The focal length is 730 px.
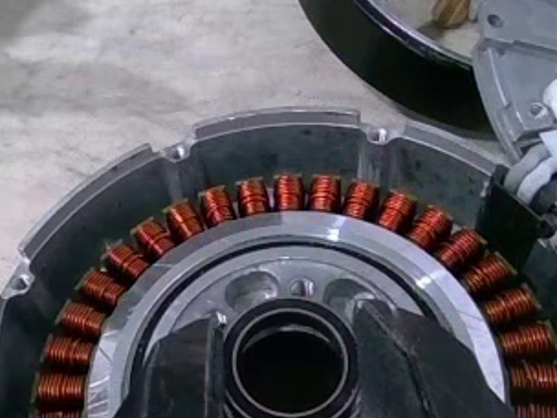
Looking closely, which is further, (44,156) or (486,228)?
(44,156)

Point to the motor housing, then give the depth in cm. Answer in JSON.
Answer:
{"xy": [107, 292], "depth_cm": 11.8}

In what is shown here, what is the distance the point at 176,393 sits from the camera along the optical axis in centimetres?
7.6

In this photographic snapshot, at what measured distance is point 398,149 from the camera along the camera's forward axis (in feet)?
0.417

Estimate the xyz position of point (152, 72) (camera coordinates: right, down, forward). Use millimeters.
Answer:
(-30, -32, 172)

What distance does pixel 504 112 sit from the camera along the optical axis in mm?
122

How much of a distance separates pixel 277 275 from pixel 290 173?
2.2 centimetres

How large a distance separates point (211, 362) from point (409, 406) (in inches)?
0.89

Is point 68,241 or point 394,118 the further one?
point 394,118

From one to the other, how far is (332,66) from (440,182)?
0.176 ft

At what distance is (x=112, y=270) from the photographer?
4.78 inches

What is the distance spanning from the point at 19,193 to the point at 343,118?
73mm

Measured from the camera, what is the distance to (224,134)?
127 mm

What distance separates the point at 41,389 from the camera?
0.355ft

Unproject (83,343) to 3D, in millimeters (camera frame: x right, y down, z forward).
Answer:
(-31, 22, 113)

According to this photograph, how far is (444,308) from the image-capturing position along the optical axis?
0.112 m

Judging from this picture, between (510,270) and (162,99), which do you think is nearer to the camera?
(510,270)

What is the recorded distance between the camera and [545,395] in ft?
0.345
